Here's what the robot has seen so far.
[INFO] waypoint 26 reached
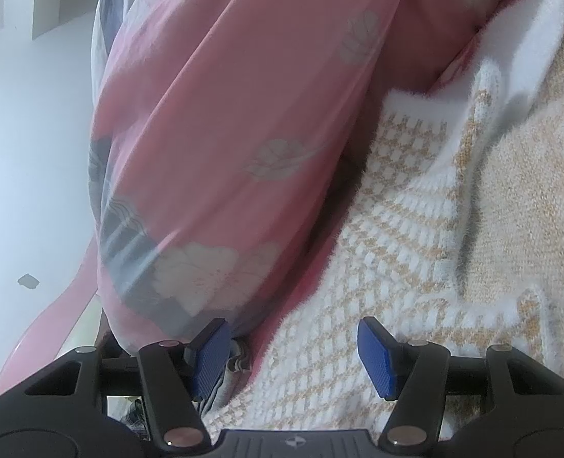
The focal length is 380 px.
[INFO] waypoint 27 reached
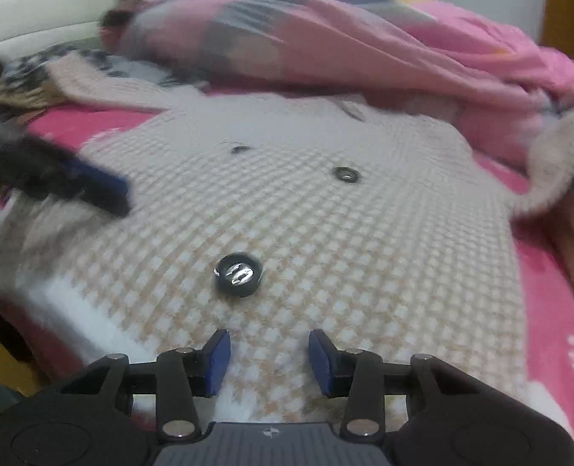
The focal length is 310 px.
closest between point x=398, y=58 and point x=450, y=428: point x=450, y=428
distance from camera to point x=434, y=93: 575 mm
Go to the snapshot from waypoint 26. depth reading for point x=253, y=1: 168 mm
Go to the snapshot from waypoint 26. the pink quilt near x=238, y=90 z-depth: 211 mm
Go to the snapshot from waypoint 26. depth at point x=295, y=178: 283 mm
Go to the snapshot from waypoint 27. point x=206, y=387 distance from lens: 81 mm
